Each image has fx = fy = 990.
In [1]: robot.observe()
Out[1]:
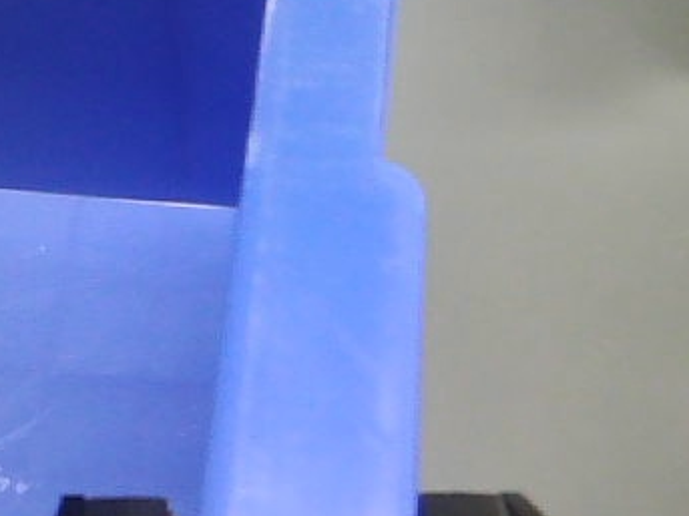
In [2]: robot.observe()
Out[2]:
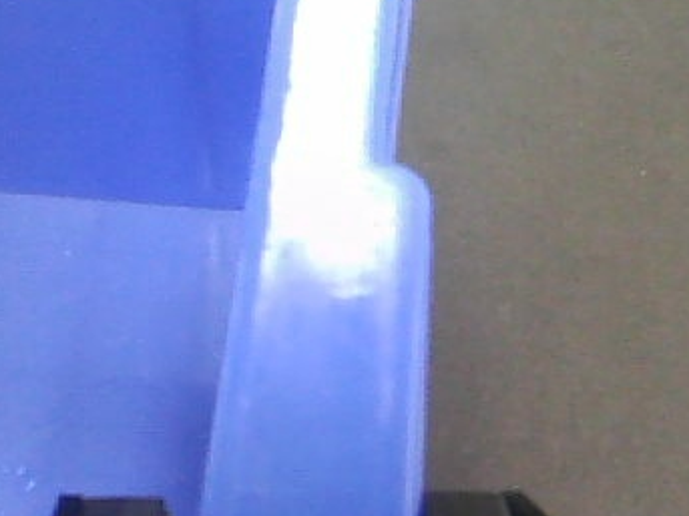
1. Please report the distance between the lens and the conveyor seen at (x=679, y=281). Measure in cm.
54.3
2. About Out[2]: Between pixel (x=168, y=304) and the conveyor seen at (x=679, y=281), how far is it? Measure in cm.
33.3
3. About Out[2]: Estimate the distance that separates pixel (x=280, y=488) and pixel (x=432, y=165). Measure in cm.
47.9
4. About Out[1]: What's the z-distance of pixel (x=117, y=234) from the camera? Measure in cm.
29.5
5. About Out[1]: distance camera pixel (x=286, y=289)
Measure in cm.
12.8
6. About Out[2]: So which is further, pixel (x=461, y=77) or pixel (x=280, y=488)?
pixel (x=461, y=77)
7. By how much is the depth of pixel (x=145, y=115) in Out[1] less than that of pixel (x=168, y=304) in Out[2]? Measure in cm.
4.2
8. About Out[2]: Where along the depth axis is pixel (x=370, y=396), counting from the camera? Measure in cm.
10.7
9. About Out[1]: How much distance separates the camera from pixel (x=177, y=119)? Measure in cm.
26.5
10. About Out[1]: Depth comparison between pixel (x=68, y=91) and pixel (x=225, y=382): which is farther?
pixel (x=68, y=91)
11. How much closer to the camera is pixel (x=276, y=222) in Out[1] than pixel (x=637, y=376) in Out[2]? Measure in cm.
37.2
